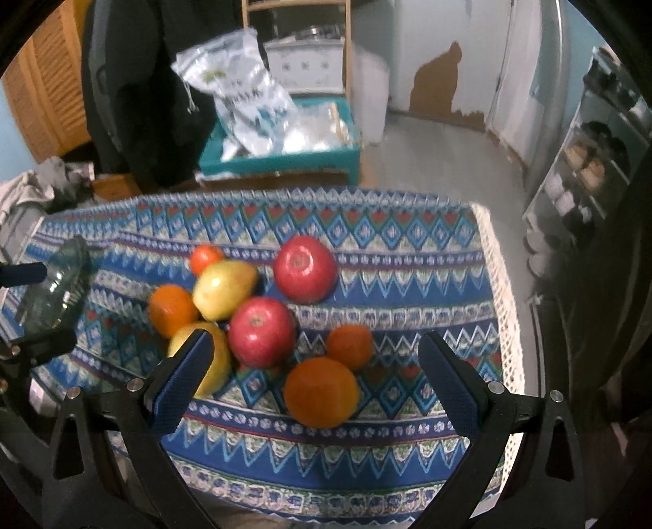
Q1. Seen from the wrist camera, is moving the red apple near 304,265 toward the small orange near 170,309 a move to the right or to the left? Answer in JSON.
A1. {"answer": "left"}

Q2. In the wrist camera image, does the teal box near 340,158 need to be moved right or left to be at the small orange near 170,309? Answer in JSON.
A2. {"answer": "left"}

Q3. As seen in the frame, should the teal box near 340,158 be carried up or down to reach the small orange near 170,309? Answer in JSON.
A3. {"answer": "down"}

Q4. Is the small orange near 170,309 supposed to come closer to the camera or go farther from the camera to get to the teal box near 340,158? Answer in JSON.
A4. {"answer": "farther"}

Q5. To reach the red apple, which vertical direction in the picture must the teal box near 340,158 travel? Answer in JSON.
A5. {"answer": "down"}

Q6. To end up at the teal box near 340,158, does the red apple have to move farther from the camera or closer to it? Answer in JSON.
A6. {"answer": "farther"}

